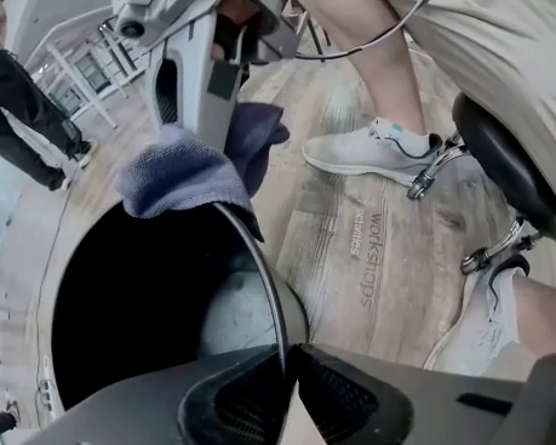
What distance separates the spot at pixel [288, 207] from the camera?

400 mm, roughly.

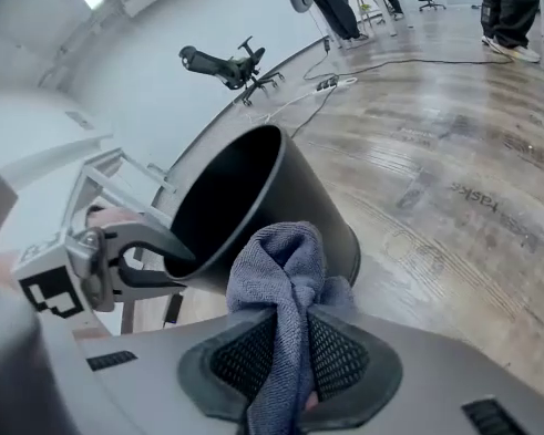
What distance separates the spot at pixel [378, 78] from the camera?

591 mm, roughly.

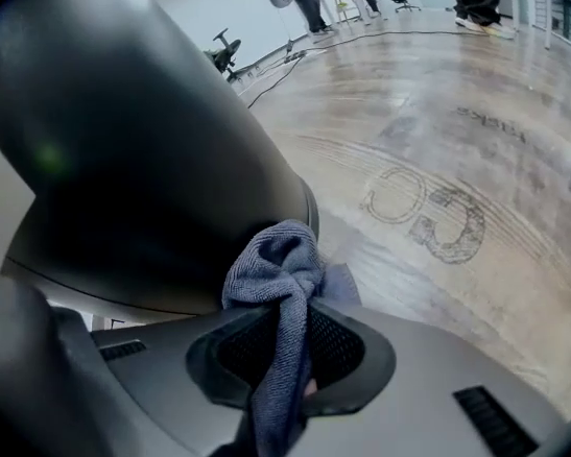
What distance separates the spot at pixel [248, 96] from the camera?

656 mm, roughly.

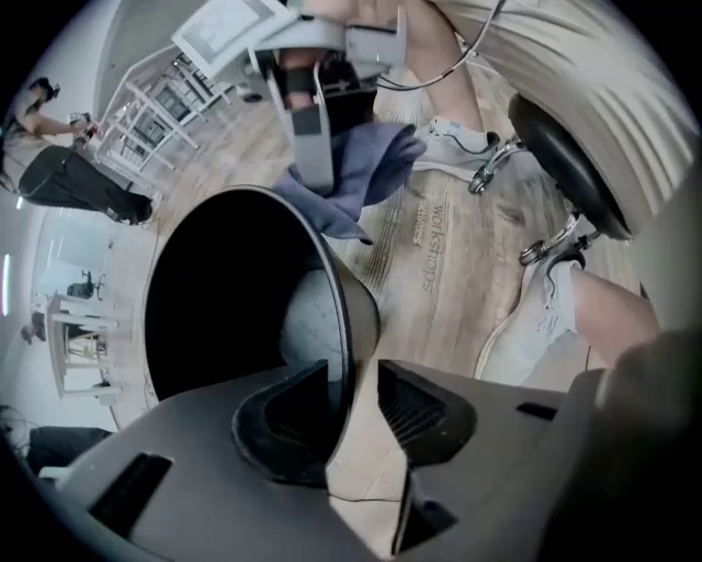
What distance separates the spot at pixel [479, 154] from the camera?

247 mm, roughly.

